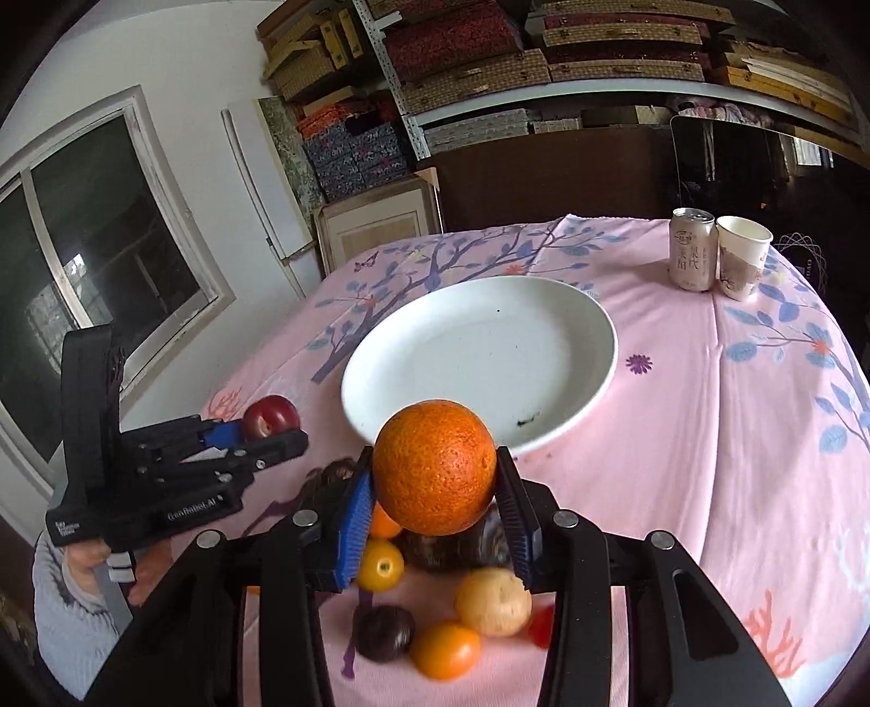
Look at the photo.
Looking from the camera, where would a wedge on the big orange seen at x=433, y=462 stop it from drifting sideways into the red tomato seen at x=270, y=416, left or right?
left
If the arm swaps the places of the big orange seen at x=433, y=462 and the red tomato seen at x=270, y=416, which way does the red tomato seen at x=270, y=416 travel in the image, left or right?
right
